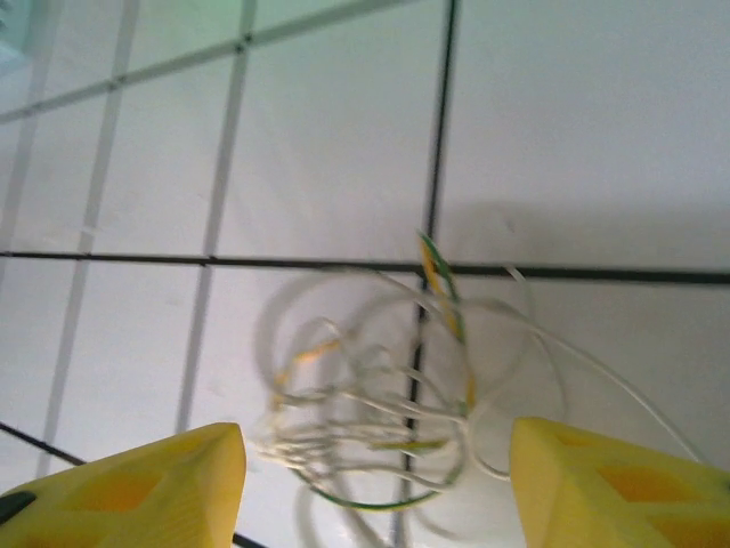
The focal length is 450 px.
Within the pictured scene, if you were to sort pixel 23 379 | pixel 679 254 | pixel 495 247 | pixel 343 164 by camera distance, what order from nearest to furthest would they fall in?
1. pixel 679 254
2. pixel 495 247
3. pixel 343 164
4. pixel 23 379

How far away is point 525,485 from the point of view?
8.6cm

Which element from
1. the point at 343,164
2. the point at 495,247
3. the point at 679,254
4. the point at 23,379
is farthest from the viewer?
the point at 23,379

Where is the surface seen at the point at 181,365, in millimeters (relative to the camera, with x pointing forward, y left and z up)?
(189, 77, -37)

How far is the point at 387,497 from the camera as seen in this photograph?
13.5cm

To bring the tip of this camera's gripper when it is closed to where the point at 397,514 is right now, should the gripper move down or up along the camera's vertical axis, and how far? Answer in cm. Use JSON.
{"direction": "down", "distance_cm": 3.5}

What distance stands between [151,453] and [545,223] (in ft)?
0.36

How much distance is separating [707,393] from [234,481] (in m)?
0.10

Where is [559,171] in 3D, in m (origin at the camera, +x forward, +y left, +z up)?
(0.125, -0.054, 0.030)

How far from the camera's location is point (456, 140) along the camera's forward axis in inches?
5.58

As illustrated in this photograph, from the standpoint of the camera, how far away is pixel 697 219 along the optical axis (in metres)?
0.11

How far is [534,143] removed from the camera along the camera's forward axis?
130 mm

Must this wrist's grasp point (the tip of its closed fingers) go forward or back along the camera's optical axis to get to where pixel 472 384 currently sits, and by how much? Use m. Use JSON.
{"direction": "forward", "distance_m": 0.034}

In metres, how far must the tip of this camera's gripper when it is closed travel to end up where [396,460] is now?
0.05

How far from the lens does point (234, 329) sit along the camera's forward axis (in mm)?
177

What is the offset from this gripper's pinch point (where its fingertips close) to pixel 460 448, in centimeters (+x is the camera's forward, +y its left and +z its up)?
(3.3, -2.5, -1.3)

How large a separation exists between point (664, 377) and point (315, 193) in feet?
0.40

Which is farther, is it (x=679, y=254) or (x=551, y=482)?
(x=679, y=254)

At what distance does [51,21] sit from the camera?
1.020 ft

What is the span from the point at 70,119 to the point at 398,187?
24.1cm

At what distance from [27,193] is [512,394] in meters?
0.32

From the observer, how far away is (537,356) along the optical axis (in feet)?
0.39

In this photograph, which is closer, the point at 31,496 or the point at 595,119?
the point at 31,496

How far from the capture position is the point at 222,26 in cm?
21.2

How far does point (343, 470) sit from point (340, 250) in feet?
0.24

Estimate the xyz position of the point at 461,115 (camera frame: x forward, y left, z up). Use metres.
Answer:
(0.143, -0.031, 0.052)
